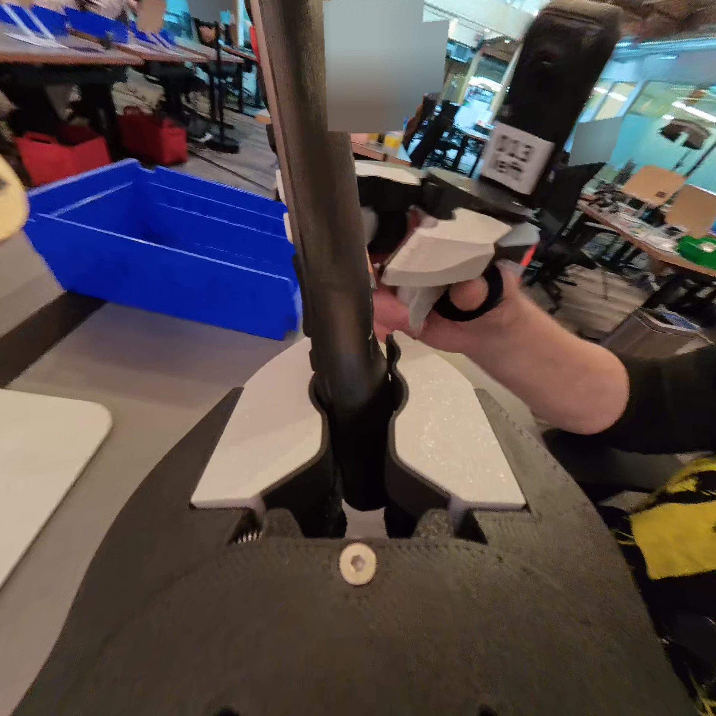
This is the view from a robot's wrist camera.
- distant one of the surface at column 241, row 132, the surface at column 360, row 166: the surface at column 241, row 132
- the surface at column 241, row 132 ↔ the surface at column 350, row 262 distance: 534.7 cm
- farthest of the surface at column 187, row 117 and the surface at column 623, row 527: the surface at column 187, row 117
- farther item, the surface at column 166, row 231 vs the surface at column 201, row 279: the surface at column 166, row 231
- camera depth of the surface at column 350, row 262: 7.7 cm
